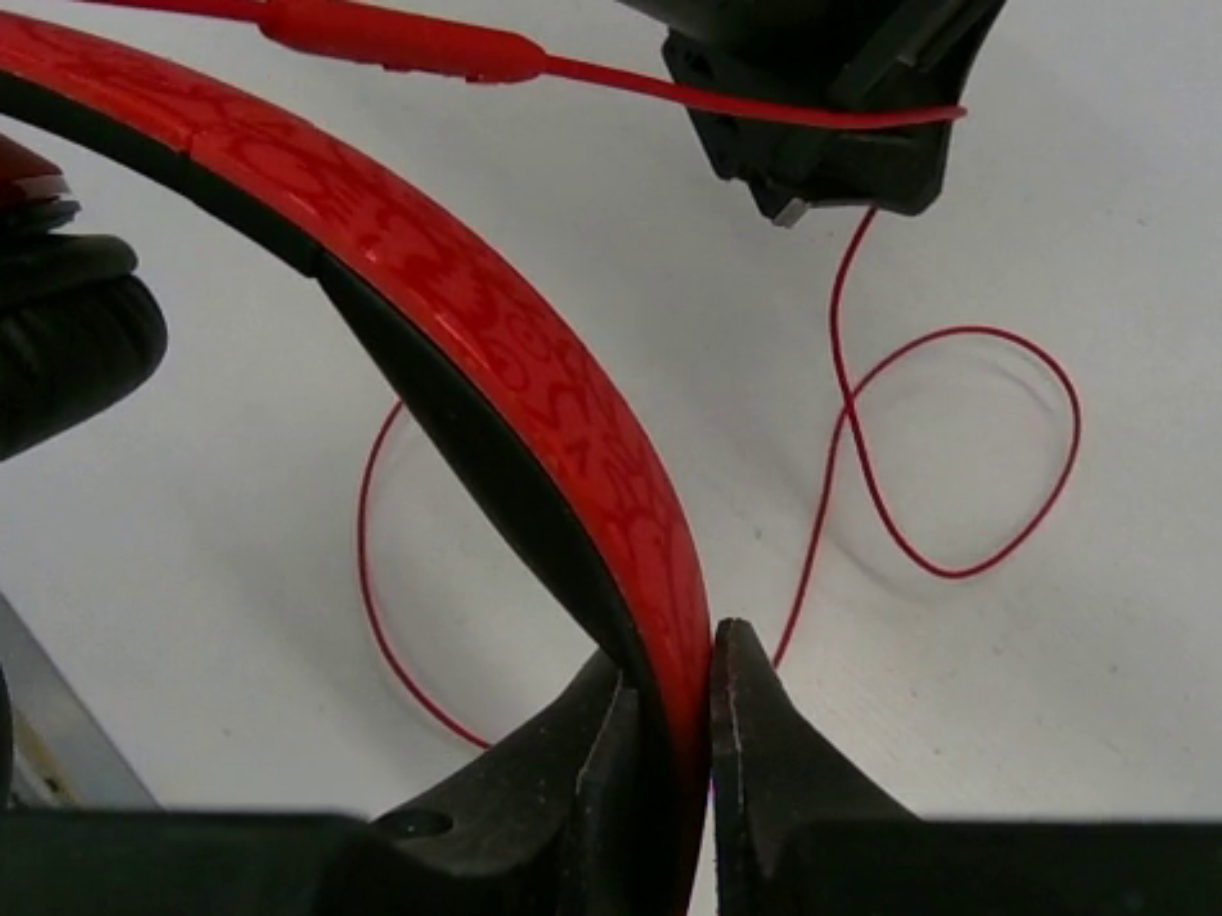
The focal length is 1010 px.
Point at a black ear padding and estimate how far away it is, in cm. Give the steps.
Position in the image: (37, 333)
Edges: (11, 246), (41, 439)
Span in pixels = sqrt((41 - 11)^2 + (439 - 246)^2) = 195 px
True span ≈ 2.2 cm
Depth = focal length * true span / span in pixels = 1010 * 2.2 / 195 = 11.4 cm
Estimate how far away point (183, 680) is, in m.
0.41
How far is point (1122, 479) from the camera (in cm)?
43.2
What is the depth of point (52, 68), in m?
0.09
